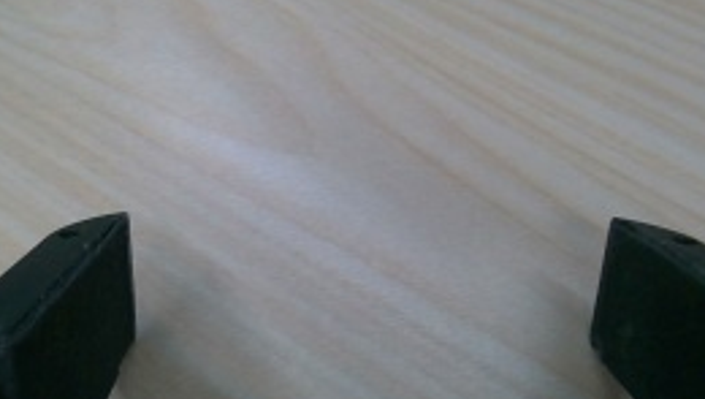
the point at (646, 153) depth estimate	0.126 m.
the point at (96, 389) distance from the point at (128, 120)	0.067 m.
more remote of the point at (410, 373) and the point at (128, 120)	The point at (128, 120).
